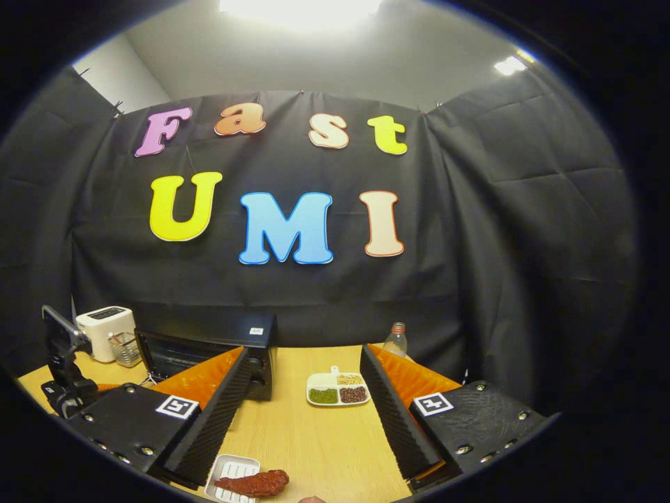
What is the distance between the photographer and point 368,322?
80.2 centimetres

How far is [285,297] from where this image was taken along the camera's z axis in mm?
751

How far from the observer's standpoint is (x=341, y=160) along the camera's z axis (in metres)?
0.85

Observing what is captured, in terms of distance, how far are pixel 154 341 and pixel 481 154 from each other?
4.638 feet

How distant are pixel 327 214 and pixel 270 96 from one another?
0.74 metres

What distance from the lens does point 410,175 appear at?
0.92m

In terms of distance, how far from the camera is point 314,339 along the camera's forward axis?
2.481ft

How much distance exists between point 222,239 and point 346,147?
65.3cm

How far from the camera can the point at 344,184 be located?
83.7 centimetres

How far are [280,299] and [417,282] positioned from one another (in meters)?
0.53

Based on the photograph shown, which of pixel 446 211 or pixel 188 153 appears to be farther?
pixel 446 211

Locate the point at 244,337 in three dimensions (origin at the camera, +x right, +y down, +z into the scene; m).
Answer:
(-0.184, 0.206, 0.411)

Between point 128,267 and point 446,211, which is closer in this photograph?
point 128,267

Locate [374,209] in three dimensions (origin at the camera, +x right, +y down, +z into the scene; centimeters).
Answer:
(15.5, -18.4, 85.1)

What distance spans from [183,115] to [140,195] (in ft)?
1.56

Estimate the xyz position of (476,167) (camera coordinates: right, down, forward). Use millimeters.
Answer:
(650, -422, 800)

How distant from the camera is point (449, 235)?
0.91 meters

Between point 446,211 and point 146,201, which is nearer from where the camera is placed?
point 146,201

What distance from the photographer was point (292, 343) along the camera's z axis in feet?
2.42

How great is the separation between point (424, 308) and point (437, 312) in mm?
76

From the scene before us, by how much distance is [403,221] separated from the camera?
87.7 cm
